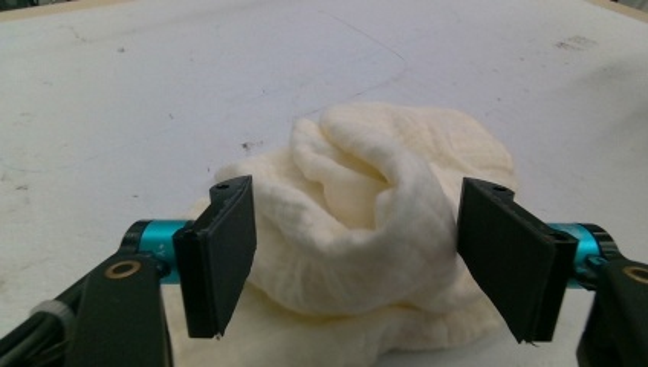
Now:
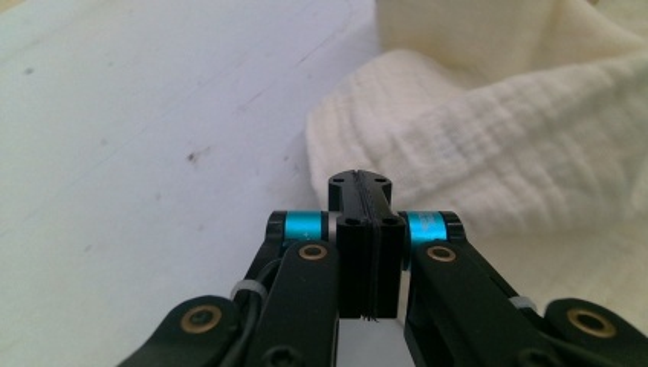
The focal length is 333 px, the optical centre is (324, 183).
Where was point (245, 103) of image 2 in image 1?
[301, 115]
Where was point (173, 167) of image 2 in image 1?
[227, 149]
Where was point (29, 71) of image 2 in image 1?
[122, 50]
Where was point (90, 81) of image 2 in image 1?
[171, 69]
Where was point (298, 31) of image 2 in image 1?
[358, 72]
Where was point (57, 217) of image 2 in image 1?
[114, 165]
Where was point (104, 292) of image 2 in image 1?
hidden
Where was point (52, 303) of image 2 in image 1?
[91, 234]
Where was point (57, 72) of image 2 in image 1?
[144, 56]
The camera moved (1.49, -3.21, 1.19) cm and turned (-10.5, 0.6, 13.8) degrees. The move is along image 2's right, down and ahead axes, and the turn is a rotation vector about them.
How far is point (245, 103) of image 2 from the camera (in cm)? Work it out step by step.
Match in image 1: (301, 115)
Lens distortion: small
Without the rotation = (301, 115) rotated by (10.5, -0.6, -13.8) degrees = (272, 57)
Shift in y = 57 − 103 = -46 px
Pixels from centre = 57 − 183 = -126 px
Depth = (focal length × move down − pixels from centre × move ahead) / shift = (333 × (-3.21) − (-126) × 1.19) / (-46) = (-1068.93 − (-149.94)) / (-46) = -918.99 / (-46) = 20.0 cm
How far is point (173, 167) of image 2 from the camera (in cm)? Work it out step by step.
Match in image 1: (227, 149)
Lens distortion: small
Without the rotation = (227, 149) rotated by (10.5, -0.6, -13.8) degrees = (207, 112)
Shift in y = 112 − 167 = -55 px
Pixels from centre = 112 − 183 = -71 px
Depth = (focal length × move down − pixels from centre × move ahead) / shift = (333 × (-3.21) − (-71) × 1.19) / (-55) = (-1068.93 − (-84.49)) / (-55) = -984.44 / (-55) = 17.9 cm
